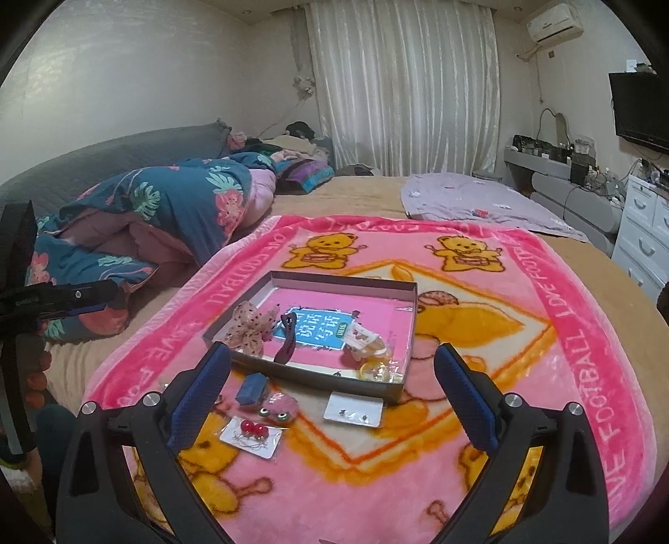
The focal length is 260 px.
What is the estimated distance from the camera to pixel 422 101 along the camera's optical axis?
82.86 inches

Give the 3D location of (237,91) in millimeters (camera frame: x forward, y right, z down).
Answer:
(2106, -1018, -1969)

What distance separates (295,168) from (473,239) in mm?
1101

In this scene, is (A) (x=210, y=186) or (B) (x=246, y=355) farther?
(A) (x=210, y=186)

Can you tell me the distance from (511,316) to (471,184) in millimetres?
1280

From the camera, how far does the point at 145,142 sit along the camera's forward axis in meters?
1.154

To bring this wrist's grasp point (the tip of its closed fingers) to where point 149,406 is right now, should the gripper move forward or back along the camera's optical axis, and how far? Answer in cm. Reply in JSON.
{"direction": "back", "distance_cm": 7.0}

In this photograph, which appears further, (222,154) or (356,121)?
(356,121)

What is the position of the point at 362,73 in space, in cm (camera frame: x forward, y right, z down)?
(207.6, 32.1, -212.7)

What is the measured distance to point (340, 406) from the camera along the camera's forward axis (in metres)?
0.271

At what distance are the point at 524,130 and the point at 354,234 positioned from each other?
9.508 feet

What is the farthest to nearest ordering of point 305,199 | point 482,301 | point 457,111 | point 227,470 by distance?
point 457,111, point 305,199, point 482,301, point 227,470

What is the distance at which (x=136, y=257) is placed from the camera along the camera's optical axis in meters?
0.597

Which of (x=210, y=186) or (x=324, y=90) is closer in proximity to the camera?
(x=210, y=186)

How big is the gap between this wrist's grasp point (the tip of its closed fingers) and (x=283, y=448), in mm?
192

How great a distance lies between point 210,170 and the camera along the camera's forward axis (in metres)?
0.695

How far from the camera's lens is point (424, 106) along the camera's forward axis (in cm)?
213.2

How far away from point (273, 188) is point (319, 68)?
207.0cm

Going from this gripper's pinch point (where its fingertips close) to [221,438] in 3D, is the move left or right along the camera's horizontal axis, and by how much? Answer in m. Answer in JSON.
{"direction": "left", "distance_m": 0.129}

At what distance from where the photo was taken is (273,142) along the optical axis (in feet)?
7.160

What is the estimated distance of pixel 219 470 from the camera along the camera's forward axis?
199 mm

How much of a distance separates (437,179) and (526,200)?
1.926 ft

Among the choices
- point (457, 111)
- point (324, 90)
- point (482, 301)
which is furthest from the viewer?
point (324, 90)

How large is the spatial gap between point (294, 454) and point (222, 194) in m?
0.665

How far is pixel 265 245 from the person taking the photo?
737 millimetres

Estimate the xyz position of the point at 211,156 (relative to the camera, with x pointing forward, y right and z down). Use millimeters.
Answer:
(1693, -940, -922)

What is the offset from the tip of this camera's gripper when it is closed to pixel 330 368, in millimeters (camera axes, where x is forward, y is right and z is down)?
(206, -4, 92)
